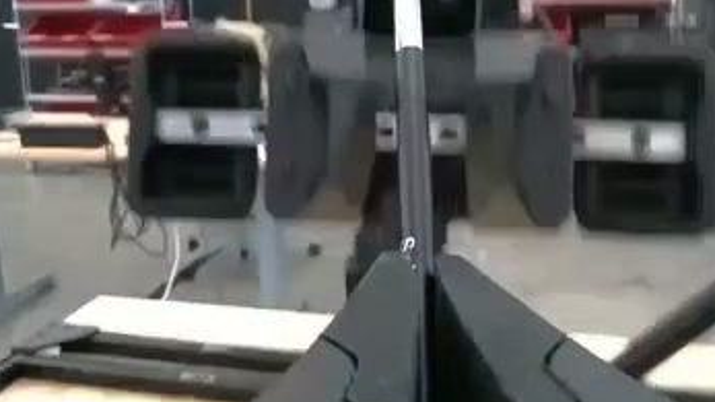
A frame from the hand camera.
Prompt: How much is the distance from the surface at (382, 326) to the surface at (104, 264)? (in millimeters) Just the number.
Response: 3280

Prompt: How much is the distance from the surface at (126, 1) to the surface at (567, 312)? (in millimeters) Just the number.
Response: 3486

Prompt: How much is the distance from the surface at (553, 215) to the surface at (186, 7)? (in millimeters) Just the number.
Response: 4630

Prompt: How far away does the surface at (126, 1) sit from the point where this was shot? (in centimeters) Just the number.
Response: 445.8

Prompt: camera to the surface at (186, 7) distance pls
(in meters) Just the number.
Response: 4.469

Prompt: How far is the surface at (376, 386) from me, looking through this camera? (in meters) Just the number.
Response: 0.065

